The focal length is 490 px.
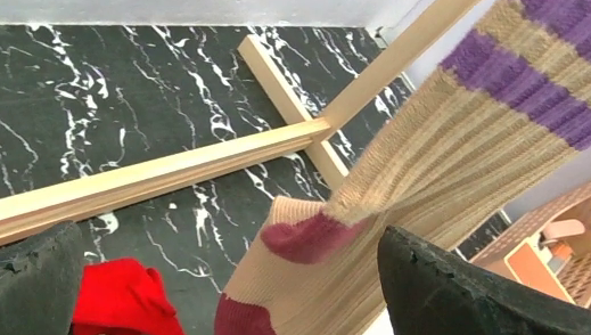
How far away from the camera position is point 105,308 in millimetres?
269

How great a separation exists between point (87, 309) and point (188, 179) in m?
0.15

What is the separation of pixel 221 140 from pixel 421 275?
365 mm

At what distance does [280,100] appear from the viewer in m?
0.54

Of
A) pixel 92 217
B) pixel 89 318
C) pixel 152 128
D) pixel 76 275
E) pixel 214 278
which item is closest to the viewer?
pixel 76 275

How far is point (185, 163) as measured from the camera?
1.190 ft

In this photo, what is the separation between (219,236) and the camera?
40.2 centimetres

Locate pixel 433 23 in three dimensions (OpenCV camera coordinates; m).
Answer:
(0.111, -0.118, 0.420)

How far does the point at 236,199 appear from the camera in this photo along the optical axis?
43.4cm

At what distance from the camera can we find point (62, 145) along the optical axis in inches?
14.05

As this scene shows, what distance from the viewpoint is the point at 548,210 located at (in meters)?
0.66

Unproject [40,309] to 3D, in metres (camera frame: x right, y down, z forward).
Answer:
(-0.060, 0.033, 0.109)

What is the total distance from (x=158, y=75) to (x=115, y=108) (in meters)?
0.07

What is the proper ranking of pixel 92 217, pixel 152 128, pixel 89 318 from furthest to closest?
pixel 152 128, pixel 92 217, pixel 89 318

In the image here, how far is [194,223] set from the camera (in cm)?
39.2

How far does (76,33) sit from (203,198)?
19.1 cm

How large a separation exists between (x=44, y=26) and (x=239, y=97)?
7.82 inches

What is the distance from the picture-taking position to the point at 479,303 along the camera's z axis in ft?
0.30

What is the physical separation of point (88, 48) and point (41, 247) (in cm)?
36.2

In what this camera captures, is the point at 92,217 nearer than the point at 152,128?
Yes

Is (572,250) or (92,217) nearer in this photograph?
(92,217)

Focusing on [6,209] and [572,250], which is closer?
[6,209]

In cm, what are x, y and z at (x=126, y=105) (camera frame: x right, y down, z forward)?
(-14.7, -5.4, 41.7)
